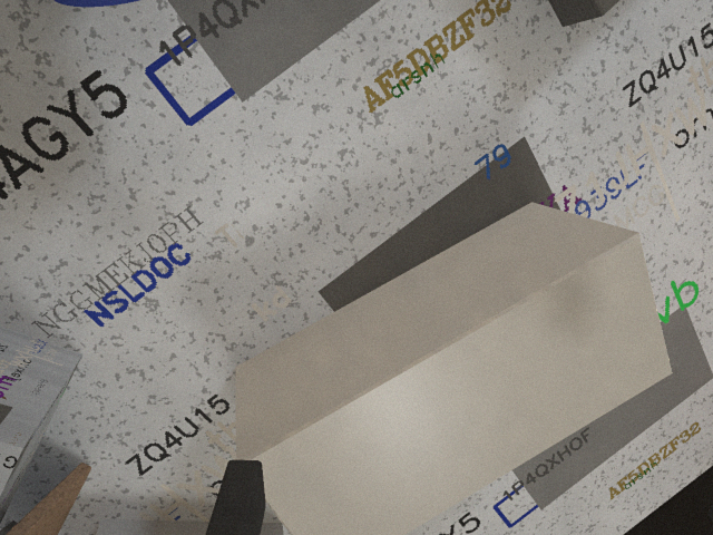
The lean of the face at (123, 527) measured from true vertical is 0°.
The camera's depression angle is 68°.
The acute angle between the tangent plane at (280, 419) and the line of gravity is 0°.
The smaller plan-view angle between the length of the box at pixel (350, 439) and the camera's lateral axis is 26°.
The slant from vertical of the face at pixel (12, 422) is 0°.
